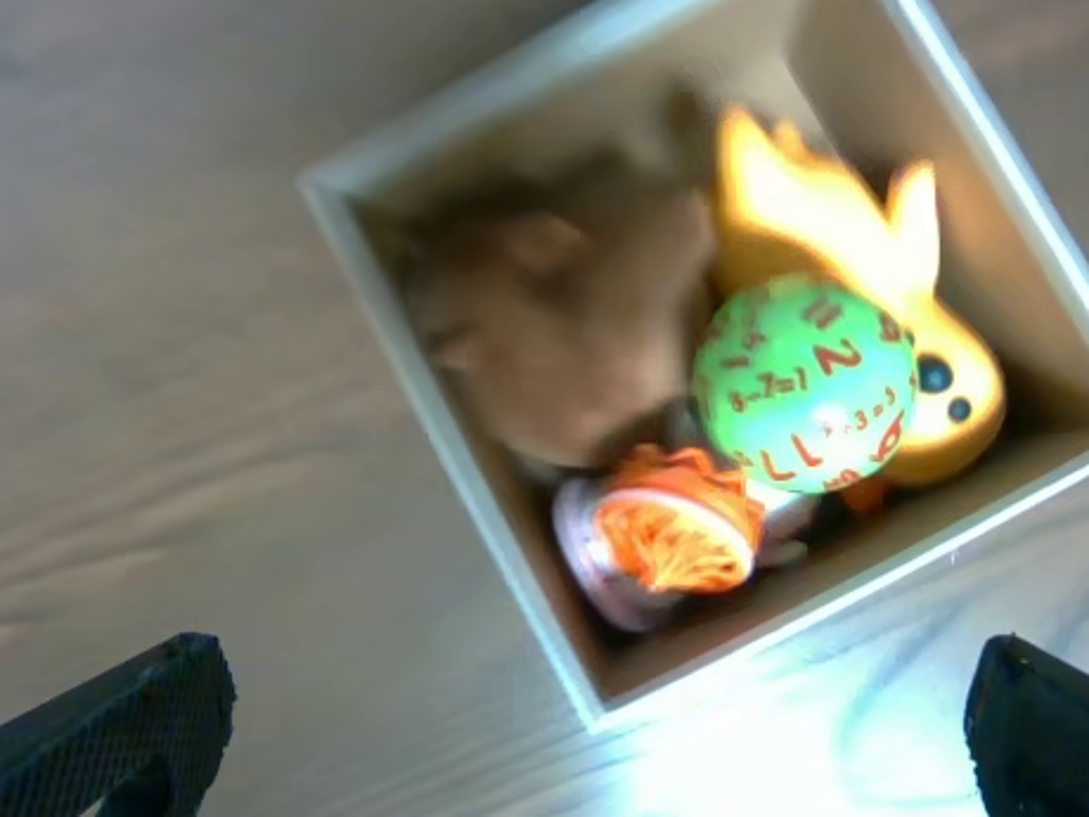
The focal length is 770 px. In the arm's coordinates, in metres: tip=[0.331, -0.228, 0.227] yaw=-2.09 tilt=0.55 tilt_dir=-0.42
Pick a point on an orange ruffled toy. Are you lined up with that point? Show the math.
Orange ruffled toy: pixel (673, 529)
Going straight down, the gripper lands at: (611, 555)
Error right in the image ≈ 0.019 m
Error up in the image ≈ 0.010 m
Image right, in the arm's axes = (cos(yaw), sin(yaw)) = (cos(-2.09), sin(-2.09)) = (-0.496, -0.868)
Image up, in the arm's axes = (-sin(yaw), cos(yaw)) = (0.868, -0.496)
Move = error right × image right + error up × image up = 0.019 × (-0.496, -0.868) + 0.010 × (0.868, -0.496) = (-0.001, -0.021) m
Goal = tip + move = (0.331, -0.228) + (-0.001, -0.021) = (0.330, -0.249) m
Length of the move = √((-0.001)² + (-0.021)²) = 0.021 m
Lined up (within 0.02 m)? 0.021 ≥ 0.02, so no
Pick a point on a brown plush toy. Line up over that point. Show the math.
Brown plush toy: pixel (559, 313)
Going straight down, the gripper lands at: (611, 555)
Error right in the image ≈ -0.018 m
Error up in the image ≈ 0.077 m
Image right, in the arm's axes = (cos(yaw), sin(yaw)) = (cos(-2.09), sin(-2.09)) = (-0.496, -0.868)
Image up, in the arm's axes = (-sin(yaw), cos(yaw)) = (0.868, -0.496)
Move = error right × image right + error up × image up = -0.018 × (-0.496, -0.868) + 0.077 × (0.868, -0.496) = (0.076, -0.023) m
Goal = tip + move = (0.331, -0.228) + (0.076, -0.023) = (0.407, -0.251) m
Length of the move = √(0.076² + (-0.023)²) = 0.079 m
Lined up before the move (within 0.02 m)? 0.079 ≥ 0.02, so no
